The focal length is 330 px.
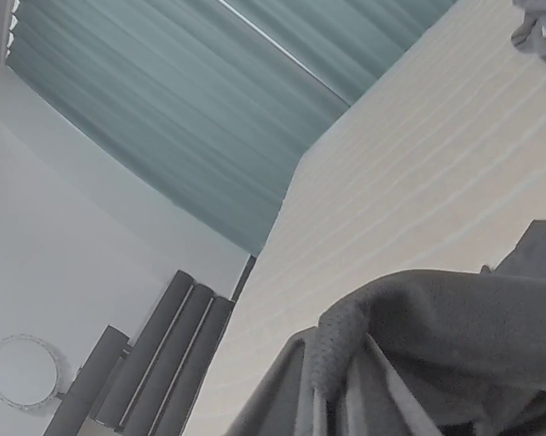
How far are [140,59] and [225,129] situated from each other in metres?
0.737

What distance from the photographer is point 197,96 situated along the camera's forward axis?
2.005 meters

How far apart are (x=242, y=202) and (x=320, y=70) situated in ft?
3.961

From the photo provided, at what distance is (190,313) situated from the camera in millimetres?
2419

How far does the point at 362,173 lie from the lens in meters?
0.841

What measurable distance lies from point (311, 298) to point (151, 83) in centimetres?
193.5

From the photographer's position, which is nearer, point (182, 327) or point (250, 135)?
point (250, 135)

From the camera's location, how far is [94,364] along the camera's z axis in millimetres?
1894

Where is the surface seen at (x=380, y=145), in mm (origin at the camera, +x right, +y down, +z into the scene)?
(292, -194, 842)

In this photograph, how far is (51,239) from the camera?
2.343 metres

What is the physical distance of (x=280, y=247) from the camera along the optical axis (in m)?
1.083

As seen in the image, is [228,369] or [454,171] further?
[228,369]

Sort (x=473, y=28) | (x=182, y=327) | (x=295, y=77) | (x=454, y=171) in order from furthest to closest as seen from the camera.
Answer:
(x=182, y=327) > (x=295, y=77) > (x=473, y=28) > (x=454, y=171)

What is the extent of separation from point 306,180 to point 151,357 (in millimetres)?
1634

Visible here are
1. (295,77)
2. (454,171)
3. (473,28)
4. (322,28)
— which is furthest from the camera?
(295,77)

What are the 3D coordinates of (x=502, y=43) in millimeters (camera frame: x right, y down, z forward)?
(492, -366, 533)

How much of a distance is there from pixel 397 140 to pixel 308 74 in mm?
1128

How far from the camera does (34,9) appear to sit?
1.903 metres

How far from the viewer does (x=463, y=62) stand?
0.662 meters

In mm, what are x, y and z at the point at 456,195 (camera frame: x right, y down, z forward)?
(278, -27, 451)

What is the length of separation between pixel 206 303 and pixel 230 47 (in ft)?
5.977

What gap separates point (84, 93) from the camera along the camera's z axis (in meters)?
2.274

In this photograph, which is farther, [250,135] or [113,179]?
[113,179]
